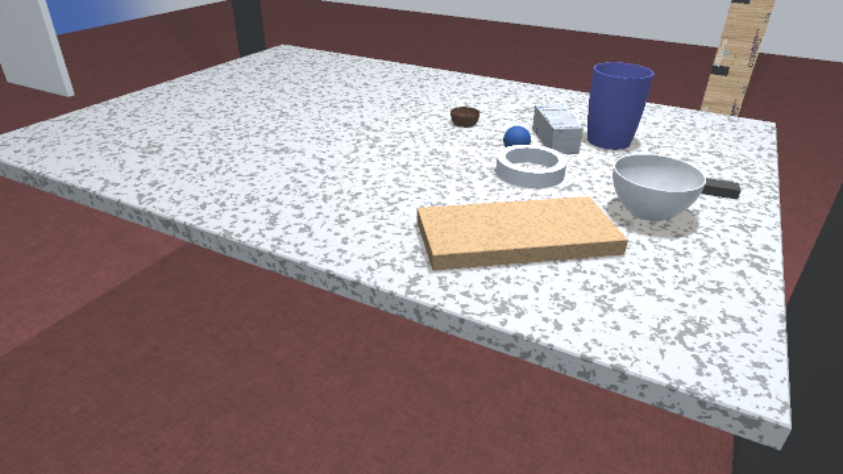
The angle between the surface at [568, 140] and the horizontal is 90°.
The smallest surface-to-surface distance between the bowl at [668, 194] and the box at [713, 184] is 5.2 cm.
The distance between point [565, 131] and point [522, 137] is 7.0 cm.
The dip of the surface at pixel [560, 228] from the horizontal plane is 0°.
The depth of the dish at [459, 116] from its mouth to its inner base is 1.7 cm.
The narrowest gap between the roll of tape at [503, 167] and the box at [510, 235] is 6.9 cm.
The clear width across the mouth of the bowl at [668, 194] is 10.6 cm.
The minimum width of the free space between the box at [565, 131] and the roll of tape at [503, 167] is 3.1 cm.
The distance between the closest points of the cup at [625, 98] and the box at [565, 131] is 2.6 cm.
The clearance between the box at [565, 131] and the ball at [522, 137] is 3.1 cm.
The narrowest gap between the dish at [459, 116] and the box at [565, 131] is 9.3 cm.
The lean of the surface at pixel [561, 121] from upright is 89°.
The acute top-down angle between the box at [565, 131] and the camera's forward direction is 6°.
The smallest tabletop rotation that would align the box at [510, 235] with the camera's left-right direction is 10°.
